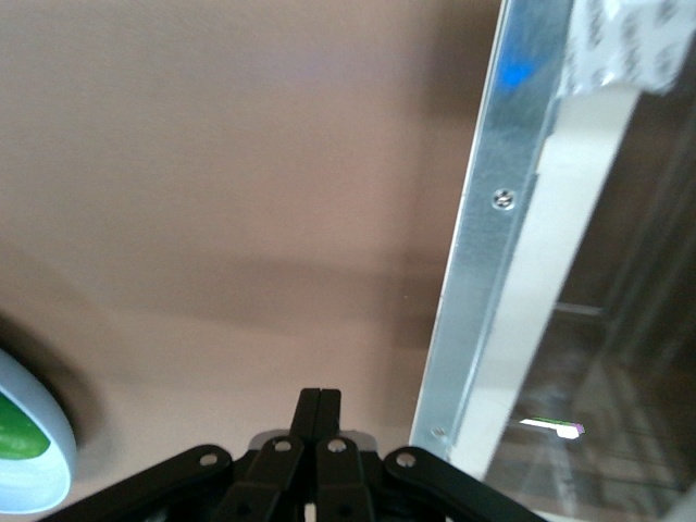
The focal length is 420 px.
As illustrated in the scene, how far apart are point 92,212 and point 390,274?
0.148 meters

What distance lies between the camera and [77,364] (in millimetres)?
269

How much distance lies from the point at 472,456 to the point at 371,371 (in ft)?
0.219

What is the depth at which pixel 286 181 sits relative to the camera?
0.590 feet

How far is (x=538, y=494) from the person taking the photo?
0.904 feet

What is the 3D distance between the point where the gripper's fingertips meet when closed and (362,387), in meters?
0.092

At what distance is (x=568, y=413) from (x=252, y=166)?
212mm

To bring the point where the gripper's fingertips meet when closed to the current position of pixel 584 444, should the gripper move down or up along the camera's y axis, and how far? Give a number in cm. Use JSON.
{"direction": "down", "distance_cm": 5.4}

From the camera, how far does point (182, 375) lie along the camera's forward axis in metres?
0.260

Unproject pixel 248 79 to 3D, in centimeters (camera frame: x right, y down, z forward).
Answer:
(-4.0, -7.0, 16.0)

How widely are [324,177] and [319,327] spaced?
8.4 centimetres

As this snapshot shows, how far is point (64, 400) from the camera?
29.3 cm

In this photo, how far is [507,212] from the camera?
14.0 cm

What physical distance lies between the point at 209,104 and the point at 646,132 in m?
0.165

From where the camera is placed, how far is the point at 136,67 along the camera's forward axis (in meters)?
0.163

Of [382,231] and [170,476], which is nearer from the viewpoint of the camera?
[170,476]

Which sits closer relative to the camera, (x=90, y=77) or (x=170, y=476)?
(x=170, y=476)

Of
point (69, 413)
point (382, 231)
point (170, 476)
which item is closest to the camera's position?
point (170, 476)

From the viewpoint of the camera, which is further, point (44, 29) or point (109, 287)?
point (109, 287)

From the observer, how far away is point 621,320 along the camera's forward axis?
194 millimetres

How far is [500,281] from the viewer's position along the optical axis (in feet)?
0.509

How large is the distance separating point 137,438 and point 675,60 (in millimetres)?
363

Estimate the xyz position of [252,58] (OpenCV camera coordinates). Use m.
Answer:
(-0.037, -0.076, 0.155)

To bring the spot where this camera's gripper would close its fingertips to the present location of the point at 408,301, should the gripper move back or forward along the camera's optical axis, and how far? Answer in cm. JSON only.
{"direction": "forward", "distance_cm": 5.0}

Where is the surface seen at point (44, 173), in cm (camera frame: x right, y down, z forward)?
(-14.5, -4.1, 19.4)

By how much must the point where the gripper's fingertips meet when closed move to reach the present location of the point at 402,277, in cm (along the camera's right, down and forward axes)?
(3.3, -4.6, 4.3)

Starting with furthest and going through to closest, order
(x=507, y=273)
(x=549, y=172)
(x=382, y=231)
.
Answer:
1. (x=382, y=231)
2. (x=507, y=273)
3. (x=549, y=172)
